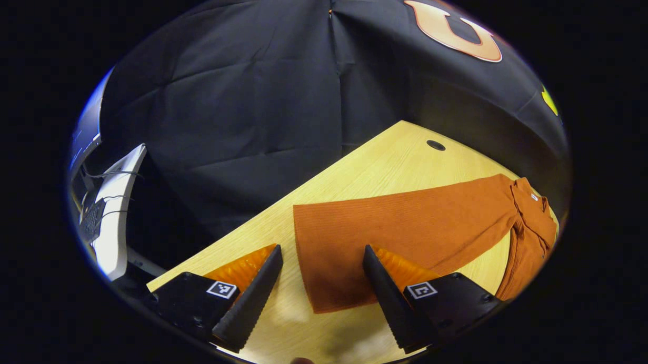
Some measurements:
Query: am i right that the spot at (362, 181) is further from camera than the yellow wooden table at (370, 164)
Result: nope
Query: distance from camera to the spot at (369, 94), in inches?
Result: Depth: 19.3 in.
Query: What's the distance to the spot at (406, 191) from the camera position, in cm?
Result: Approximately 22.5 cm.
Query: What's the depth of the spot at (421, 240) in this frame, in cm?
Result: 15.4 cm, roughly.
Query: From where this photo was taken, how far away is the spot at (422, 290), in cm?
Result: I'd say 6.0 cm.
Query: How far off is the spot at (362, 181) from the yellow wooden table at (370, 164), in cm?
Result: Just about 5.5 cm.
